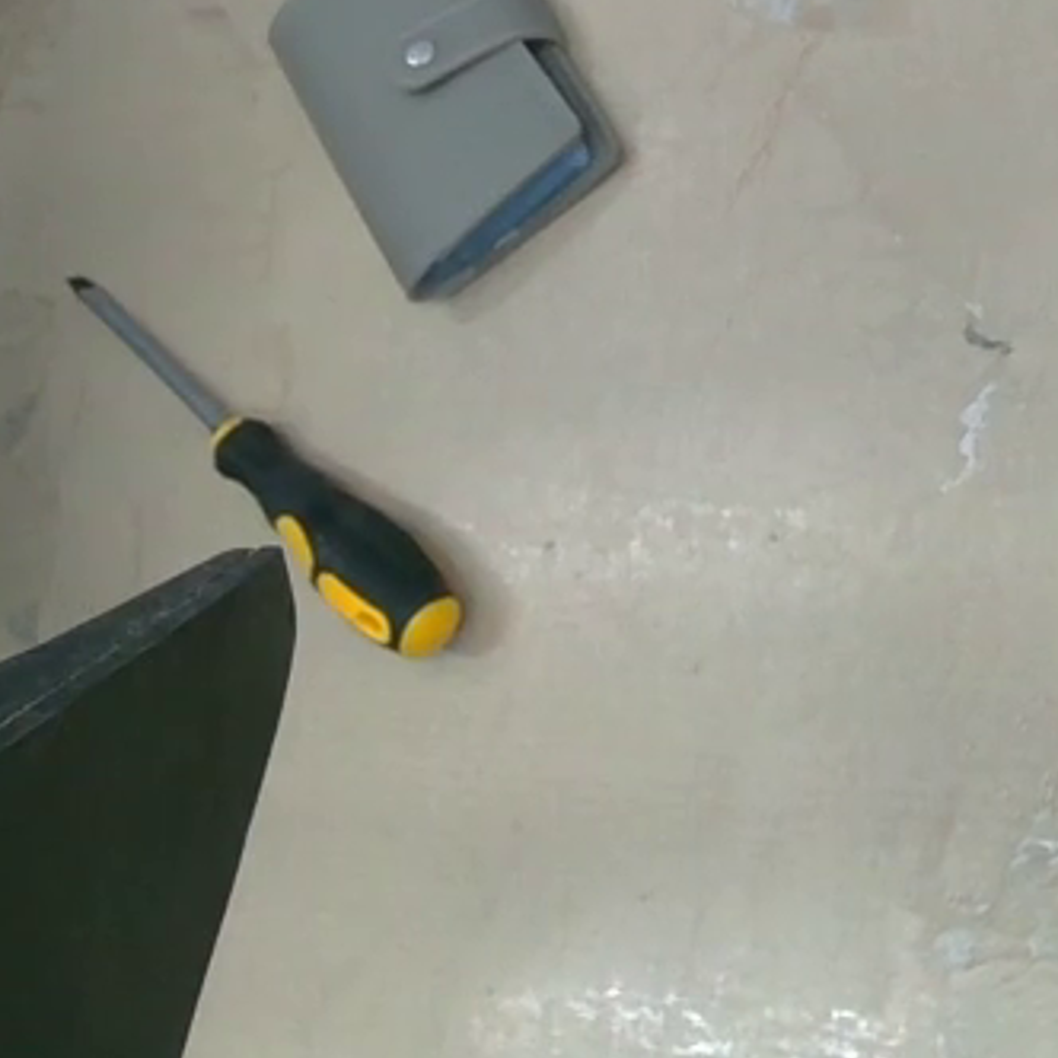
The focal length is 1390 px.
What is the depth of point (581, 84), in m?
0.406
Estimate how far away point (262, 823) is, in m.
0.427
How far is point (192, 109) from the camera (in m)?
0.476
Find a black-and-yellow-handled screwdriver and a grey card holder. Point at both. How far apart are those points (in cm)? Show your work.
Black-and-yellow-handled screwdriver: pixel (371, 572), depth: about 38.9 cm
Grey card holder: pixel (419, 36), depth: about 40.9 cm
Offset across the image: about 15.5 cm
Depth offset = 40.9 - 38.9 = 2.0 cm
Total distance = sqrt(offset across the image^2 + depth offset^2) = sqrt(15.5^2 + 2.0^2) = 15.6 cm
